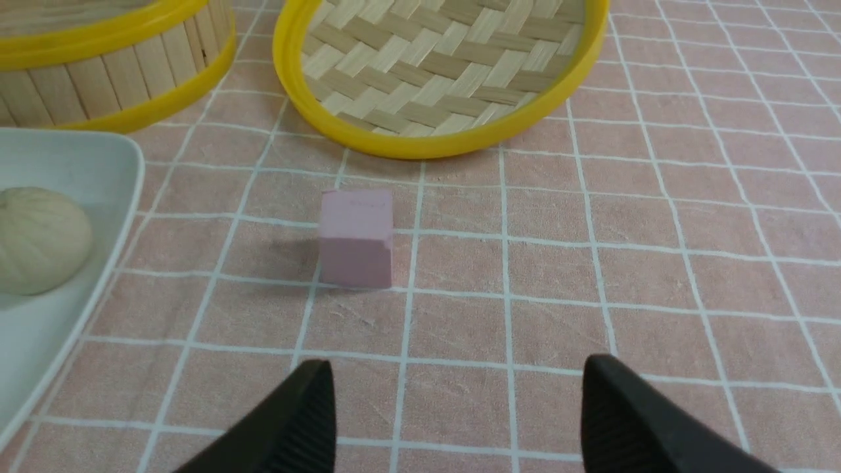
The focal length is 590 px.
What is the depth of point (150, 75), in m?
0.365
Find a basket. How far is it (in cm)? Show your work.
Position in the image: (422, 77)
Edges: (280, 79), (583, 79)
Size in the image = 583 - 280 = 303 px
Real size ≈ 19.6 cm
Distance from the camera = focal length * real size / size in the image = 590 * 19.6 / 303 = 38.2 cm
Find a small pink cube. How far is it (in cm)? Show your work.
Position in the image: (357, 214)
Edges: (356, 190), (356, 287)
Size in the image = 287 - 190 = 97 px
Real size ≈ 4.8 cm
Distance from the camera = focal length * real size / size in the image = 590 * 4.8 / 97 = 29.2 cm
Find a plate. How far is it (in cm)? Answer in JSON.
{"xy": [83, 165], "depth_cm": 33.1}
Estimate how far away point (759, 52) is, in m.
0.472
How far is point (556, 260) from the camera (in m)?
0.314
